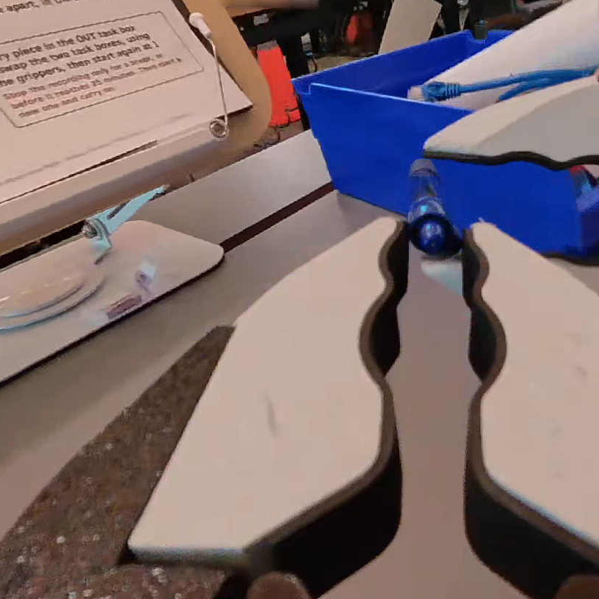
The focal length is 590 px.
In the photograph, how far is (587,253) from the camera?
31.7 cm

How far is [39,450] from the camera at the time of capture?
1.106 feet

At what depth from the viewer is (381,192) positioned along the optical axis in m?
0.48

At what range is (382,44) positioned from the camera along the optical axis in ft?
11.19

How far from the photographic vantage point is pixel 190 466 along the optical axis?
7.7 centimetres

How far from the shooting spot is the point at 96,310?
1.441 feet

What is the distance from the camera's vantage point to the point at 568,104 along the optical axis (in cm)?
15.6

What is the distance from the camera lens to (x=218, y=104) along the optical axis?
0.41 m

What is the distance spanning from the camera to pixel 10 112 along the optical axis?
35.0 cm

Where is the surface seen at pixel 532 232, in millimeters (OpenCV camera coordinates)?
(148, -43, 343)
